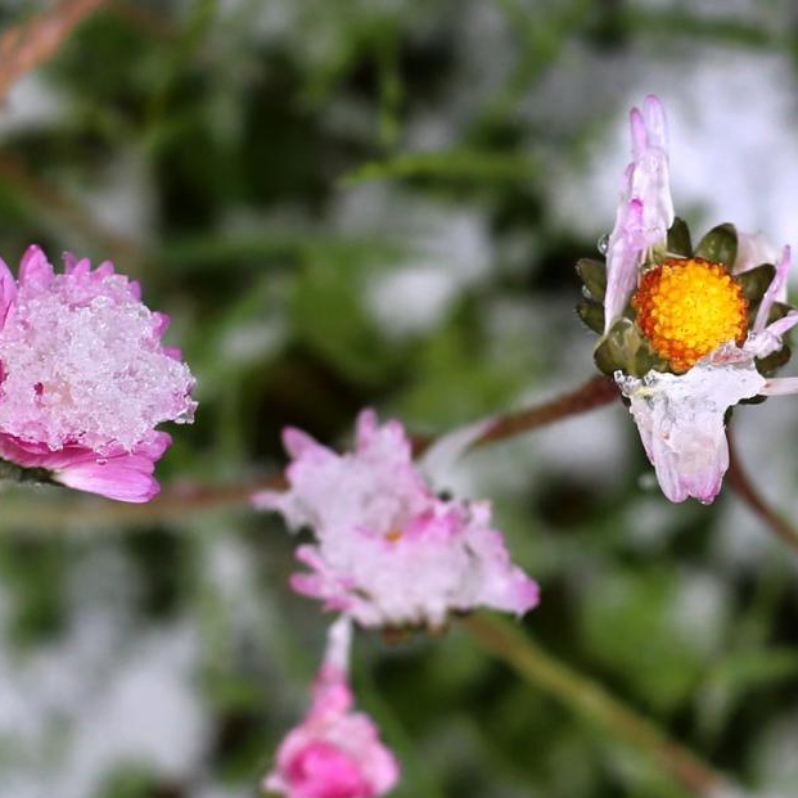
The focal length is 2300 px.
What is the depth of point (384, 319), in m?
0.183
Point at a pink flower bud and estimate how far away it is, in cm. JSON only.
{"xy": [332, 747], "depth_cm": 13.5}
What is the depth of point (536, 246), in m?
0.189
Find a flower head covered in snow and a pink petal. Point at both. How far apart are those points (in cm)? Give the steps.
Flower head covered in snow: pixel (686, 321), depth ≈ 11.9 cm
Pink petal: pixel (117, 474), depth ≈ 11.7 cm
Difference across the image ≈ 3.0 cm
Depth difference = 11.9 − 11.7 = 0.2 cm
Total distance = √(difference across the image² + depth difference²) = √(3.0² + 0.2²) = 3.0 cm
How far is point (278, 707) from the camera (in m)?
0.189
